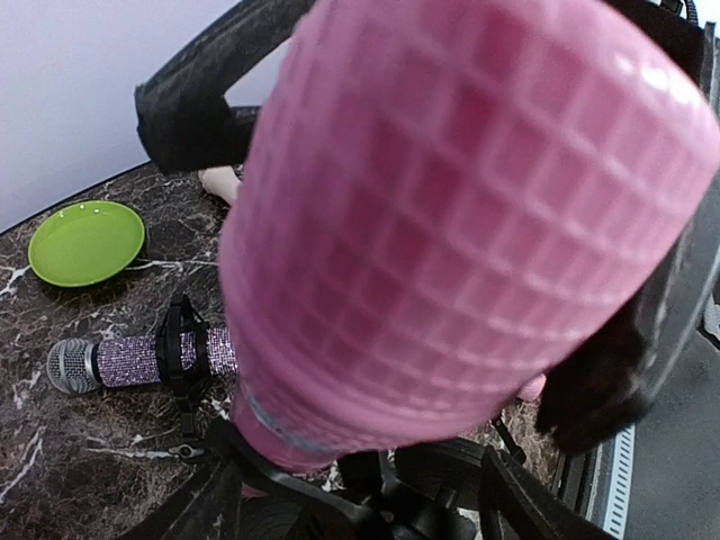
- Sideways direction to move the gripper away from the green plate at [88, 241]?
= right
- Does a forward translation of 200 millimeters carry the gripper's fingertips past the point level with the green plate at [88, 241]?
= no
- Destination is the green plate at [88, 241]. Moving the microphone at [83, 366] there: closer to the camera or farther from the camera?
= farther
- From the camera's view, does the microphone at [83, 366] sit left or right of the gripper?
= left
- Which way in the image, up or down, should the robot move the microphone at [83, 366] to put it at the green plate at [88, 241]?
= up
